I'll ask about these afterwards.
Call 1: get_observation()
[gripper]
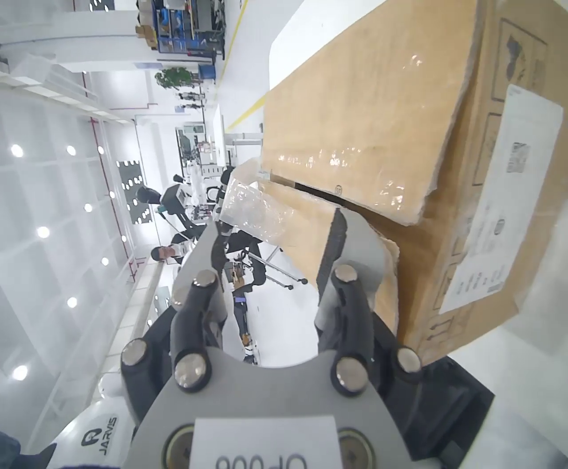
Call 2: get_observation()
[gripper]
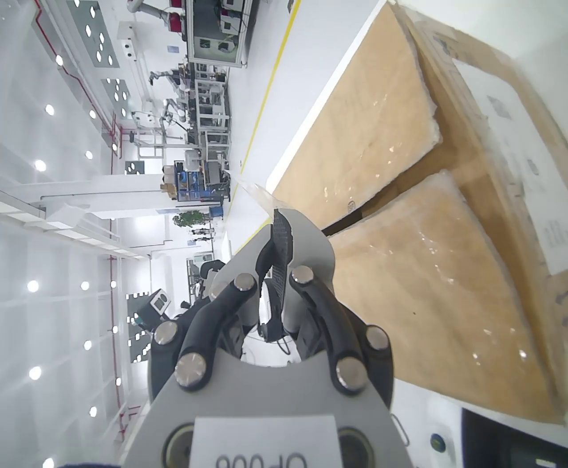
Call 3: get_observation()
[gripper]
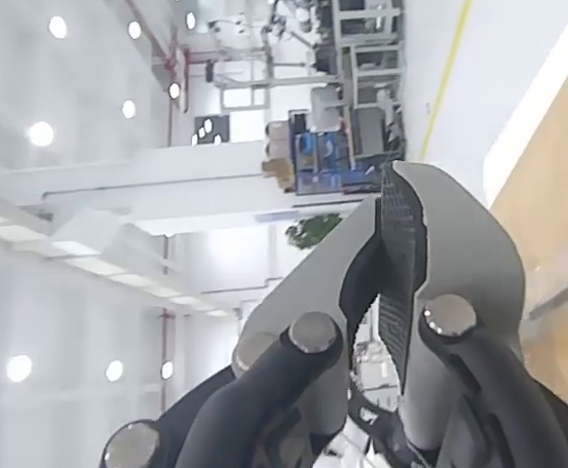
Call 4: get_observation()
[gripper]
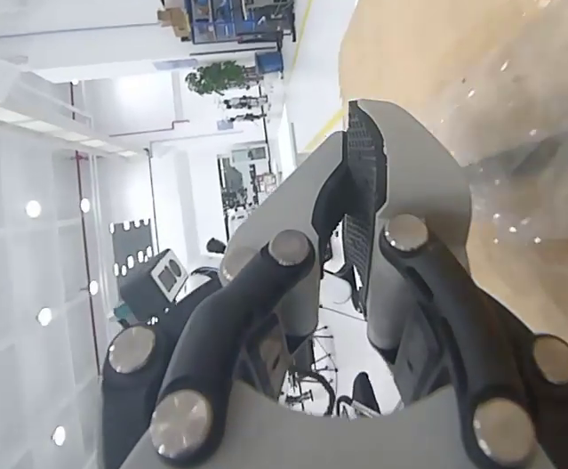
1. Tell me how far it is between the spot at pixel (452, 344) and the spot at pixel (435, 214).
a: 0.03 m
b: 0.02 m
a
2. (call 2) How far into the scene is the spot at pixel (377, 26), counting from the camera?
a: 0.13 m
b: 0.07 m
a
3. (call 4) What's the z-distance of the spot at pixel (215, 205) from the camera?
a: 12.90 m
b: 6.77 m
b
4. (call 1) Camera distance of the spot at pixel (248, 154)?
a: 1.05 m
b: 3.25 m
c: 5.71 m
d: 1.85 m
b
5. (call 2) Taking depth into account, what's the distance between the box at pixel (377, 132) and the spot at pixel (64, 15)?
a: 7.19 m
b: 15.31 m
a
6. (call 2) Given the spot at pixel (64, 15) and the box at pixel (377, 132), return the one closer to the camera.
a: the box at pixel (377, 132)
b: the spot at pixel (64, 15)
a
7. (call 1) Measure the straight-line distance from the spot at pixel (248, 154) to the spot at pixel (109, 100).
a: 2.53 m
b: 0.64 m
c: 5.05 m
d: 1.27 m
c
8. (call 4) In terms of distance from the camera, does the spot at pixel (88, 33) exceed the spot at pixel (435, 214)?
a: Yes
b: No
a
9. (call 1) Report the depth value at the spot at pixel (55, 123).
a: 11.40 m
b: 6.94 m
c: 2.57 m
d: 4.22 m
d
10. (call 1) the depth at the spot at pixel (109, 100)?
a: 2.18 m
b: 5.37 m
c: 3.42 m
b
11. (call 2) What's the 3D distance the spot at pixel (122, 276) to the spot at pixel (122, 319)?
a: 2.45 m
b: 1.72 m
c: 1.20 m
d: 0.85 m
c
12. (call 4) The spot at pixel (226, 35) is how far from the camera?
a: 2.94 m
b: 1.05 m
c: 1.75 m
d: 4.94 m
d
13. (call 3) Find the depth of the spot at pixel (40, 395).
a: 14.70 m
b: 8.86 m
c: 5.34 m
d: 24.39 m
c
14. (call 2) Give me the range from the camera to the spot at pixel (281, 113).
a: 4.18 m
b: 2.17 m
b
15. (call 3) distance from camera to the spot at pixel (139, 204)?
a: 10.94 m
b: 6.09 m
b
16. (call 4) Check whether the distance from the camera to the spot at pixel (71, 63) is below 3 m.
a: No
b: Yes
a
